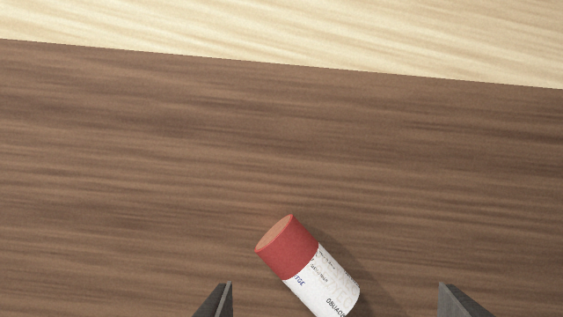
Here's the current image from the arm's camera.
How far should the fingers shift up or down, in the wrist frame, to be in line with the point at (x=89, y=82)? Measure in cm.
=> Up by 8.3 centimeters
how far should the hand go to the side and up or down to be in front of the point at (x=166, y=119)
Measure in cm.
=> Left by 8.1 centimeters and up by 6.4 centimeters
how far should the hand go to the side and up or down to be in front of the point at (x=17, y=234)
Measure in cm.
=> Left by 16.8 centimeters and up by 0.1 centimeters
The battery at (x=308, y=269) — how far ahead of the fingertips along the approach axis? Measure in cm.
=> ~3.2 centimeters
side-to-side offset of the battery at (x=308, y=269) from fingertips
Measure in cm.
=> Left by 0.8 centimeters
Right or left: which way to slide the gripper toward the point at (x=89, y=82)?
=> Left
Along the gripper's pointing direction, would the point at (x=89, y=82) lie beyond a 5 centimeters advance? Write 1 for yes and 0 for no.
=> 1
